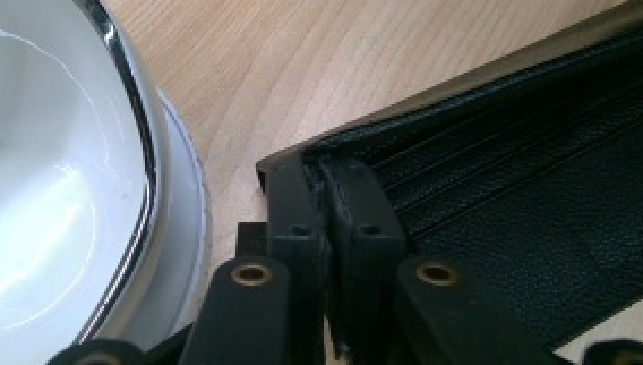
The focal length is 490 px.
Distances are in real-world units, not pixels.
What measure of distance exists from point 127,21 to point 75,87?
0.227 ft

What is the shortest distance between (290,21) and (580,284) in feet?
0.505

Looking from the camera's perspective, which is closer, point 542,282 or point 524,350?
point 524,350

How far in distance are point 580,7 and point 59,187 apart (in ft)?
0.782

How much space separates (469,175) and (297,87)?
7.7 centimetres

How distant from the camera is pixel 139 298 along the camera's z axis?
11.5cm

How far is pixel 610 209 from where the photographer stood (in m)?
0.195

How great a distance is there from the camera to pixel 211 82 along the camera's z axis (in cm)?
20.3

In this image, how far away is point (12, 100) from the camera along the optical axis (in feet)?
0.520

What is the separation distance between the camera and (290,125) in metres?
0.201

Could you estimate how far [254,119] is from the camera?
7.88 inches

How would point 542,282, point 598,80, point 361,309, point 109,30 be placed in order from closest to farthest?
point 361,309
point 109,30
point 542,282
point 598,80

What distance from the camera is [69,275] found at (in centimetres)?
15.8

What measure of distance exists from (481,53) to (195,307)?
0.529 ft

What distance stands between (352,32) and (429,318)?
177 millimetres

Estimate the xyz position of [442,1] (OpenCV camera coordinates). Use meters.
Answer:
(0.055, -0.084, 0.231)

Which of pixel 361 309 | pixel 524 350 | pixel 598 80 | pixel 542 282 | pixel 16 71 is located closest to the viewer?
pixel 524 350

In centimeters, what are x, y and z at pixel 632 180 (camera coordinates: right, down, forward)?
(11.7, -0.1, 20.0)

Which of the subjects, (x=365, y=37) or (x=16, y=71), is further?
(x=365, y=37)

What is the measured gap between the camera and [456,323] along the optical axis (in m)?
0.063

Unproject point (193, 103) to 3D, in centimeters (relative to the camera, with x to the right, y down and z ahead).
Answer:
(-5.4, -3.3, 19.9)

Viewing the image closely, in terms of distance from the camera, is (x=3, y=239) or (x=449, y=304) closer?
(x=449, y=304)

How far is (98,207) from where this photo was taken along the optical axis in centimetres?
16.4
